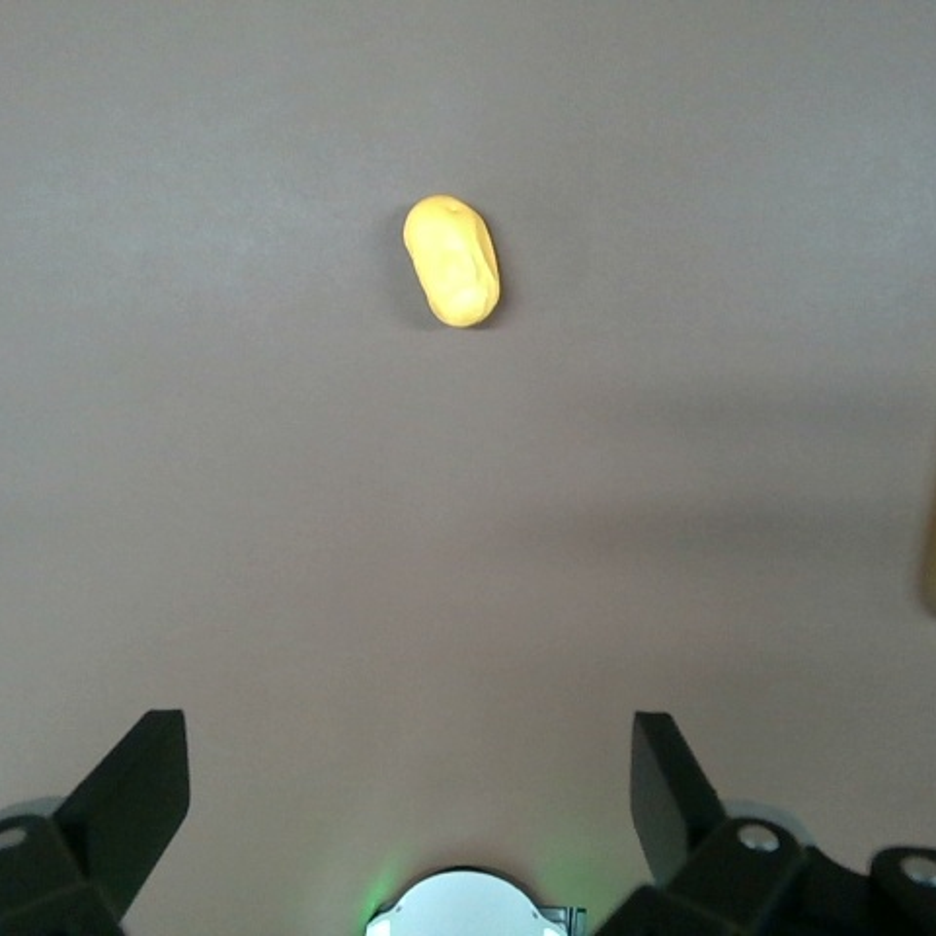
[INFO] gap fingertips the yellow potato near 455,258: 39 cm.
